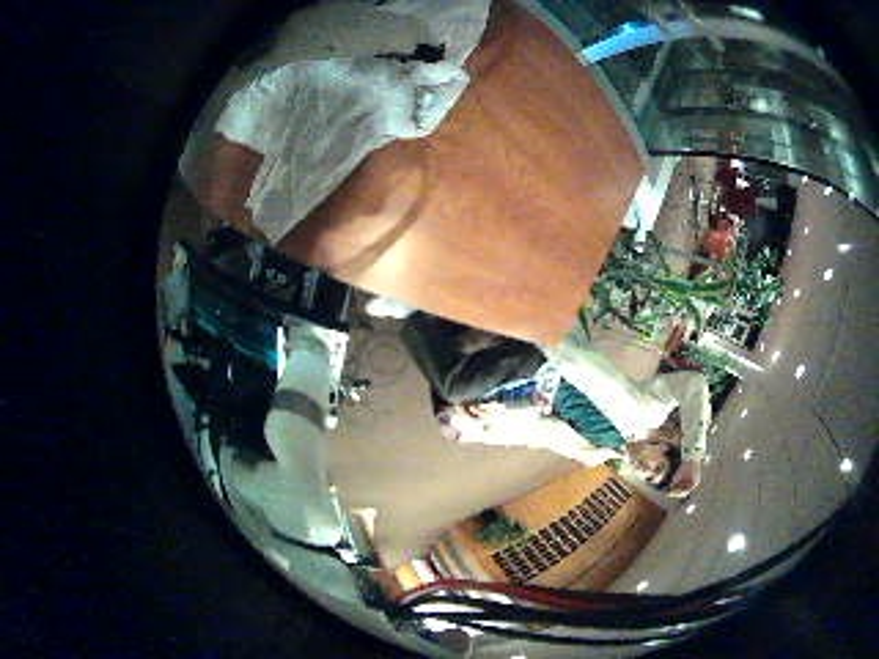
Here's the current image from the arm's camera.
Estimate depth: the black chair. About 26.9 inches.
